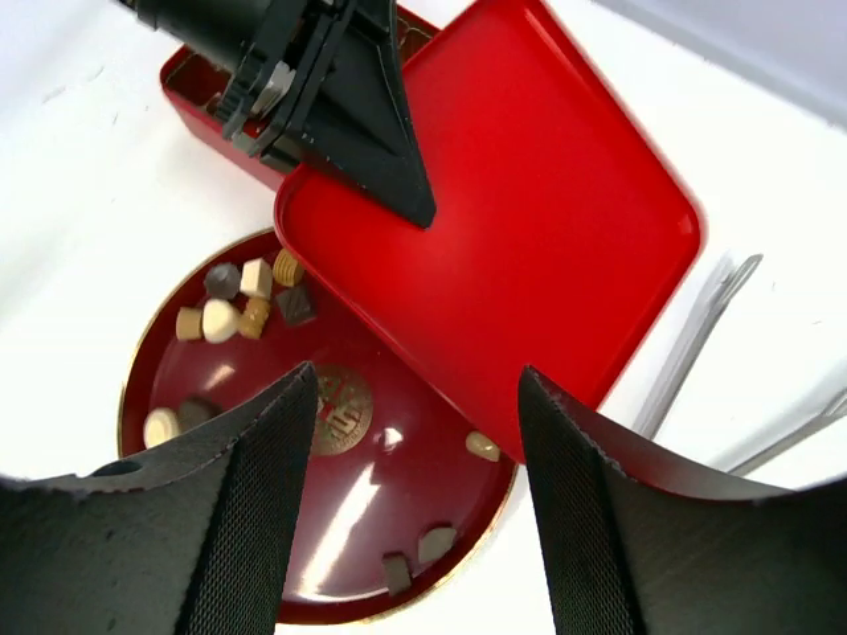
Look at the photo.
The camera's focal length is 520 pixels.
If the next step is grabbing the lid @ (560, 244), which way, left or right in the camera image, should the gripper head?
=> Right.
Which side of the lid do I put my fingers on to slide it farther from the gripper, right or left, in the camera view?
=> Left.
